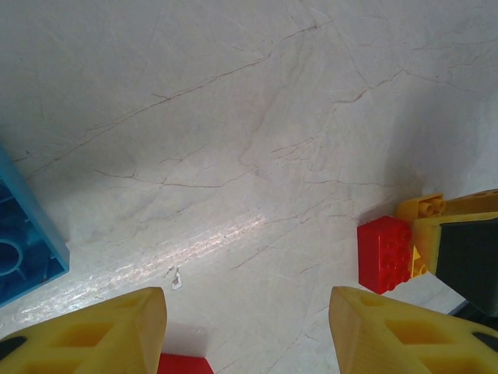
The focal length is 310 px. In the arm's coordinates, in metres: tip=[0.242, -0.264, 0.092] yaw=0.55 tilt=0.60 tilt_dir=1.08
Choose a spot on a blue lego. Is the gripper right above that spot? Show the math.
Blue lego: pixel (33, 249)
Going straight down, the gripper lands at: (173, 237)
Error right in the picture ≈ -0.057 m
Error up in the picture ≈ 0.010 m (measured in the arm's xy plane; from this camera angle, the point appears below the landing spot)
Picture right, in the arm's axes = (cos(yaw), sin(yaw)) = (cos(0.55), sin(0.55)) = (0.853, 0.523)
Picture up, in the arm's axes = (-sin(yaw), cos(yaw)) = (-0.523, 0.853)
Move = error right × picture right + error up × picture up = -0.057 × (0.853, 0.523) + 0.010 × (-0.523, 0.853) = (-0.054, -0.021) m
Goal = tip + move = (0.242, -0.264) + (-0.054, -0.021) = (0.188, -0.285) m
Distance to move = √((-0.054)² + (-0.021)²) = 0.058 m
Lined up (within 0.02 m)? 0.058 ≥ 0.02, so no
